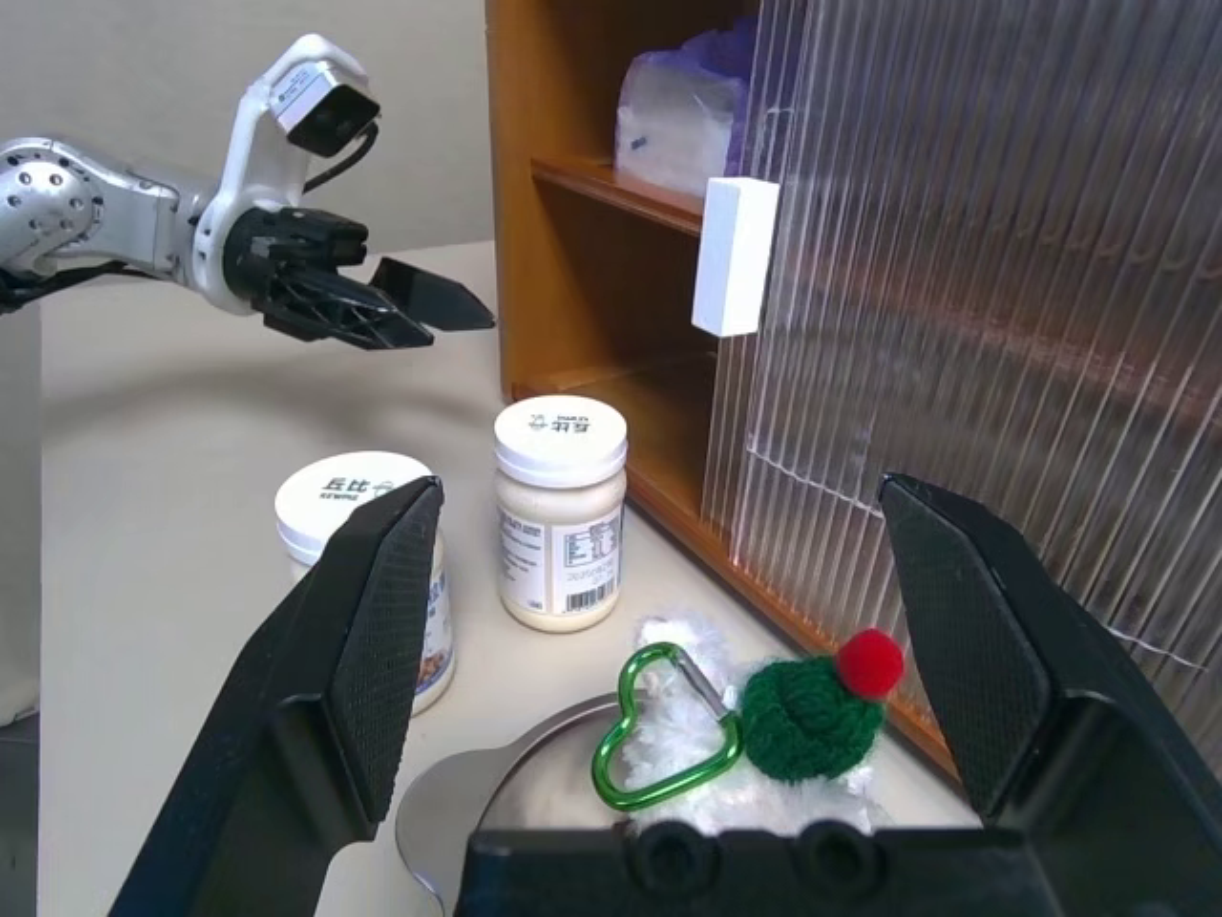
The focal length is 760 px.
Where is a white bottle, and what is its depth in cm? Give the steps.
Position in the image: (562, 444)
Edges: (561, 396), (561, 631)
Span in pixels = 631 - 396 = 235 px
Physical span ~ 10.2 cm
Distance from the camera = focal length * physical span / span in pixels = 760 * 10.2 / 235 = 33.0 cm
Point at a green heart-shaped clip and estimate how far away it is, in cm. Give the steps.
Position in the image: (711, 768)
Edges: (594, 784), (711, 686)
Span in pixels = sqrt((711 - 594)**2 + (784 - 686)**2) = 153 px
Physical span ~ 4.1 cm
Distance from the camera = focal length * physical span / span in pixels = 760 * 4.1 / 153 = 20.4 cm
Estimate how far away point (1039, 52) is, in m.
0.193
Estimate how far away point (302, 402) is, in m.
0.498
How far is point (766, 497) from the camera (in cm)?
31.5
